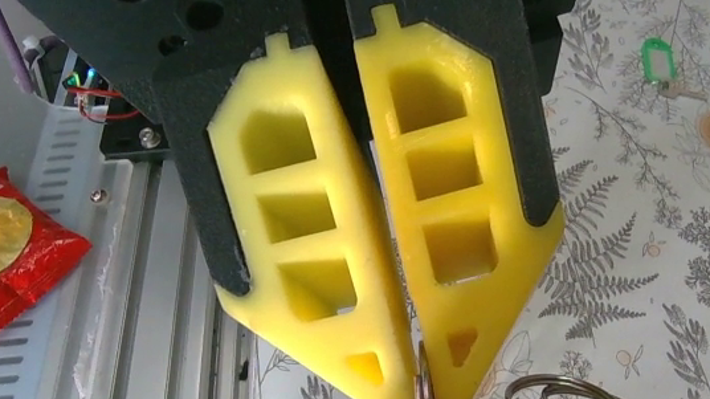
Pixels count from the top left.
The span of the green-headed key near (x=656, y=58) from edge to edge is 1.0 in.
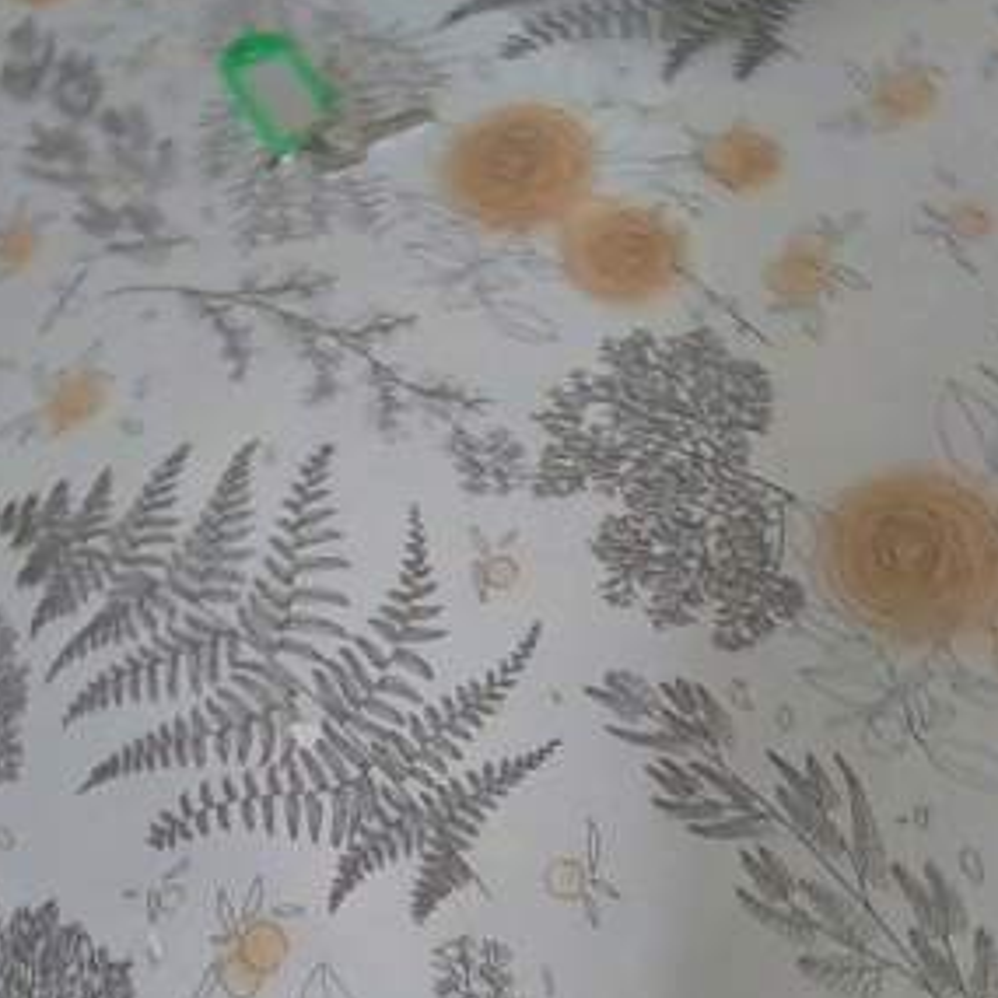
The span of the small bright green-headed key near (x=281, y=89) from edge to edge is 1.0 in.
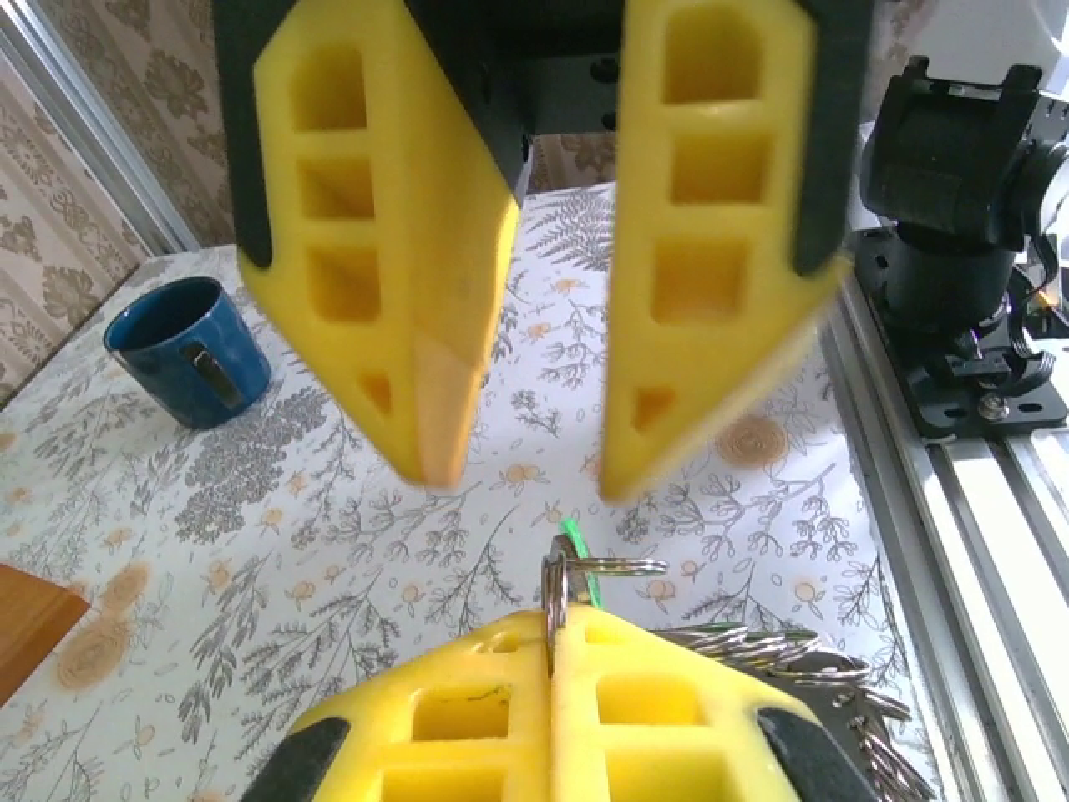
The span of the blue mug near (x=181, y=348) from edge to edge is 3.4 in.
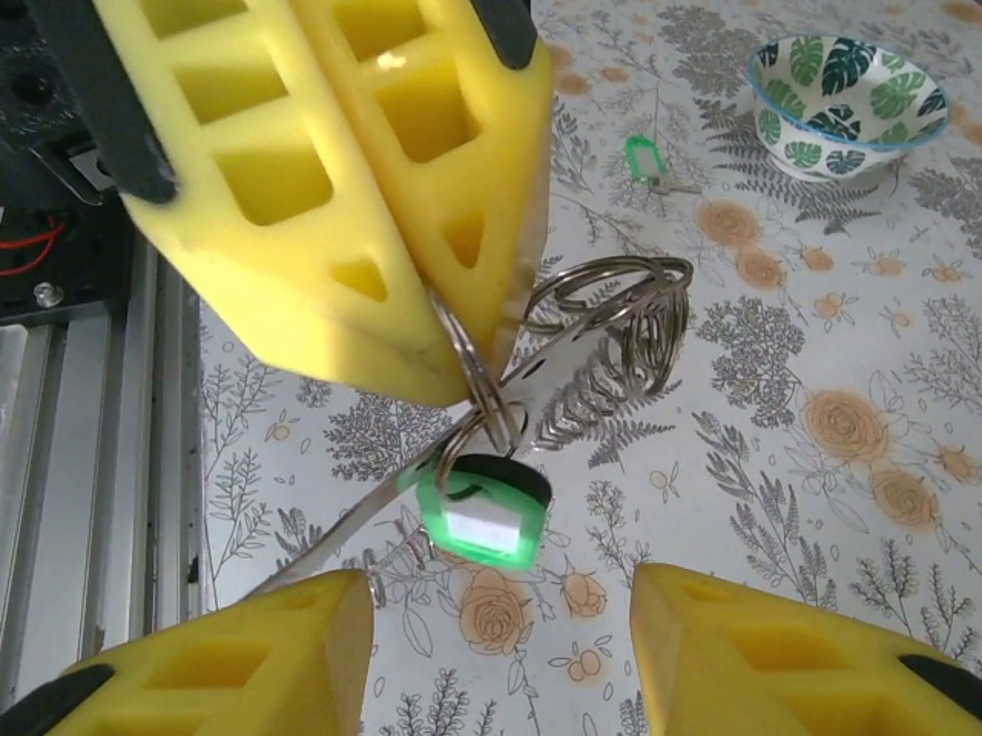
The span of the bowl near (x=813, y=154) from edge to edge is 4.7 in.
